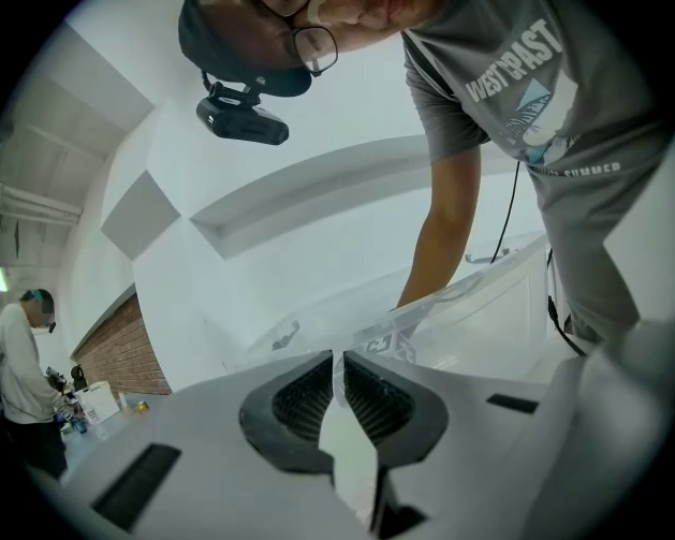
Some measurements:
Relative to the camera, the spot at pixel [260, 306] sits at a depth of 0.574 meters.
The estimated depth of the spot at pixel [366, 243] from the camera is 0.566 meters.
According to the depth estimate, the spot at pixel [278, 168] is 0.413 meters from the camera.
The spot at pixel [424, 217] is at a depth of 0.558 meters.
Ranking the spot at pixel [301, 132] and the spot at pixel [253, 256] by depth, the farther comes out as the spot at pixel [253, 256].
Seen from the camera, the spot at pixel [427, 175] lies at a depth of 0.549 meters.
